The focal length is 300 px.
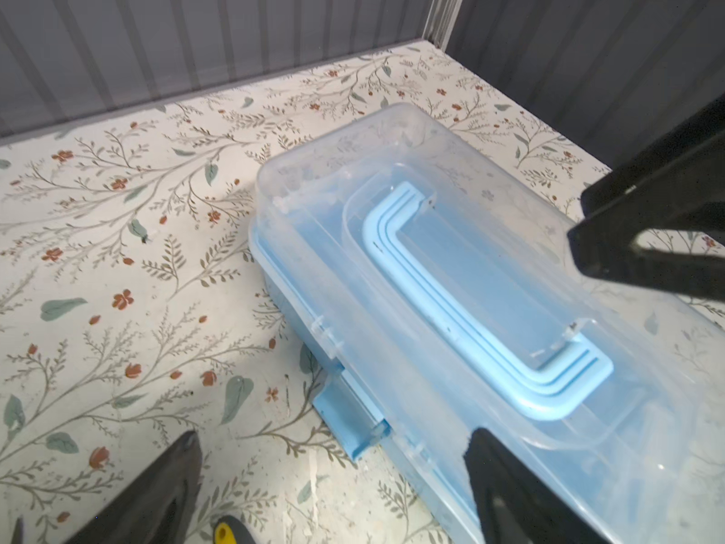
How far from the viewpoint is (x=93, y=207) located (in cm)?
27.6

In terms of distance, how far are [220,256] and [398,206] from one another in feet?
0.621

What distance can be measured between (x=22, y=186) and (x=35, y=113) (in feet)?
0.406

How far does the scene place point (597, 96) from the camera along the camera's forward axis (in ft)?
1.642

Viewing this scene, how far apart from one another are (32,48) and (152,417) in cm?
38.9

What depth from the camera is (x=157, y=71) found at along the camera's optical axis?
38.1cm

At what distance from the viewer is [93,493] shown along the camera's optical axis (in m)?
0.176

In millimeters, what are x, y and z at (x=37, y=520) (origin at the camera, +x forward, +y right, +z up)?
(164, -194, -138)

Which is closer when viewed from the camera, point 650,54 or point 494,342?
point 494,342

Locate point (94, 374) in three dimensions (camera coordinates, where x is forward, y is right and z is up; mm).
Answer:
(207, -198, -71)

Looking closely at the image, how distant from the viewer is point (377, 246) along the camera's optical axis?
15.0 cm

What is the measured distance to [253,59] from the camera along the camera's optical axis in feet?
1.478

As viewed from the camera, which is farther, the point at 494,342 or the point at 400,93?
the point at 400,93

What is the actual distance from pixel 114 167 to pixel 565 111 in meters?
0.661

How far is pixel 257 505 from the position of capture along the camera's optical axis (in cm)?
19.1

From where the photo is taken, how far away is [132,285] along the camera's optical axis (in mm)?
246

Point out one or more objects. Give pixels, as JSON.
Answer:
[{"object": "blue latch", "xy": [351, 424]}]

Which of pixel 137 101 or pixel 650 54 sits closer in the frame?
pixel 137 101
